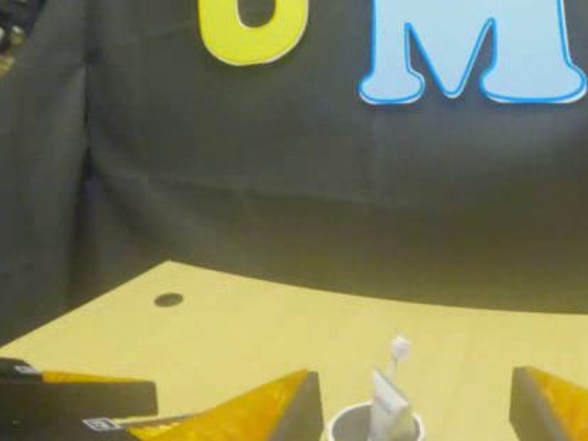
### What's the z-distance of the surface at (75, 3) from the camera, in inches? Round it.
The depth is 37 inches.

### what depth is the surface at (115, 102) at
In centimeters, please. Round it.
Close to 102 centimeters.

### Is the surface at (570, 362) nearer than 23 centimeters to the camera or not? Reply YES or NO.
NO

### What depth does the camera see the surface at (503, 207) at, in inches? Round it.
Estimated at 23 inches.

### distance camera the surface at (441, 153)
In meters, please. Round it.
Roughly 0.63 meters from the viewpoint.

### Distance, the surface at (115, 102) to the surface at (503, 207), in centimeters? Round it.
approx 91 centimeters

